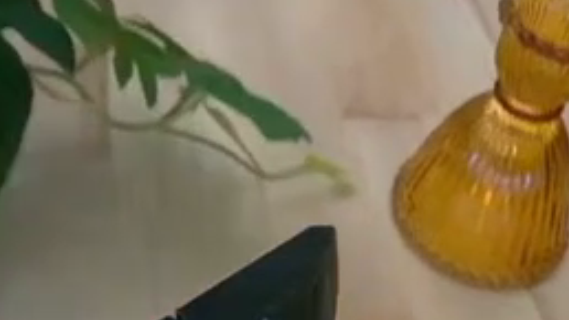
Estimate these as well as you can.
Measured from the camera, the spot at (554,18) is 20.5 centimeters away.
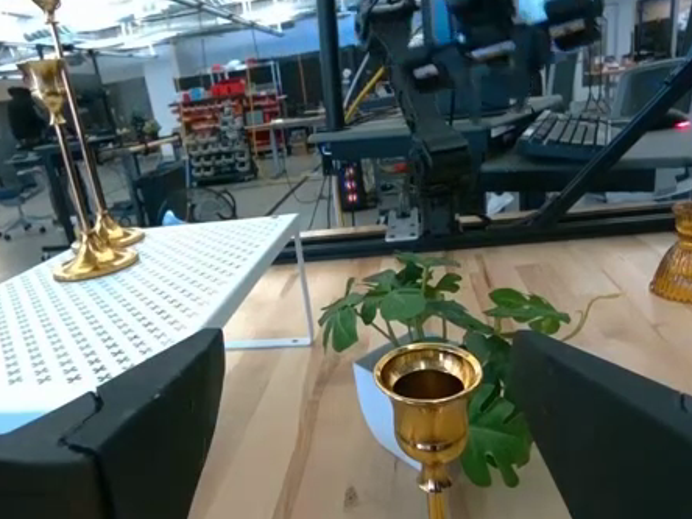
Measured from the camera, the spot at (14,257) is 316.0 centimeters away.
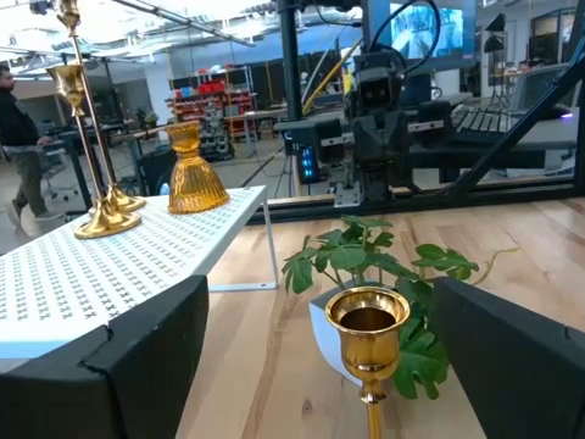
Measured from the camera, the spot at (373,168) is 76.3 centimeters away.
